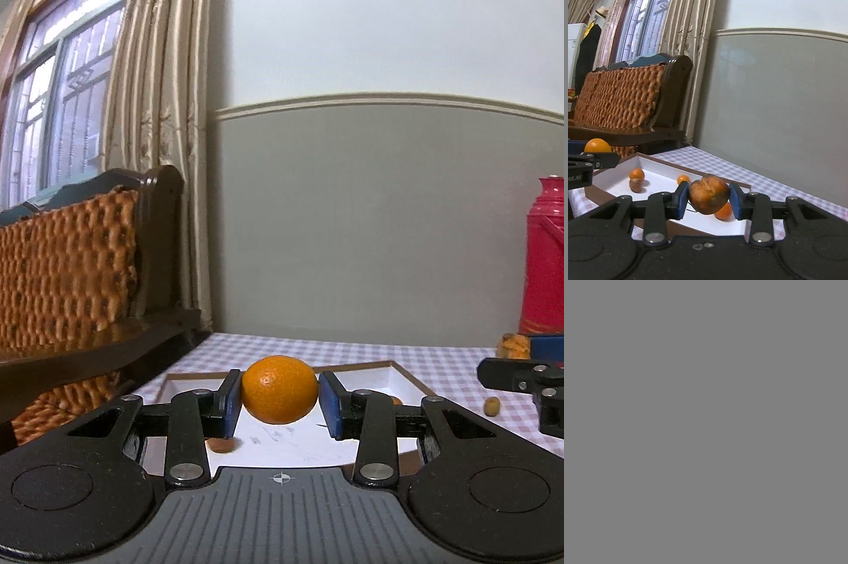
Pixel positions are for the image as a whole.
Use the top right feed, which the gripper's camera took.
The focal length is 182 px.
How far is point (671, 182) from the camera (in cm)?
44.8
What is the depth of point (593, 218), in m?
0.062
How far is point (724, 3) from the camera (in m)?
0.705
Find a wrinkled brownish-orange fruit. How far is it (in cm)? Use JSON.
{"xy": [708, 194], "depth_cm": 12.5}
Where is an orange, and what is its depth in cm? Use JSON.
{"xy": [637, 173], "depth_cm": 39.1}
